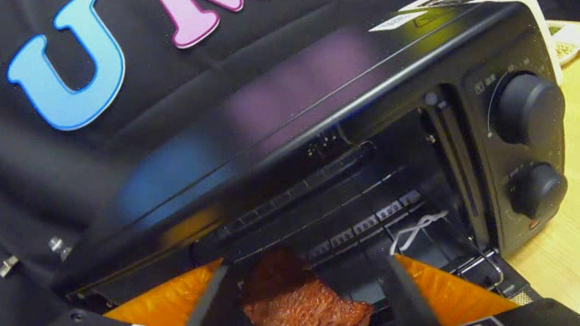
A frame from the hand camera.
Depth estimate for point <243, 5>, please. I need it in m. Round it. About 0.55 metres.
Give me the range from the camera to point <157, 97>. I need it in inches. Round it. 23 inches or so.
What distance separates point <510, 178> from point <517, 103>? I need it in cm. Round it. ~5 centimetres
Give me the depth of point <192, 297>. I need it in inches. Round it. Its depth is about 4 inches.
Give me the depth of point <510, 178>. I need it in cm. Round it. 12 centimetres from the camera.
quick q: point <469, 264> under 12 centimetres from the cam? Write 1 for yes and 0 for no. 0
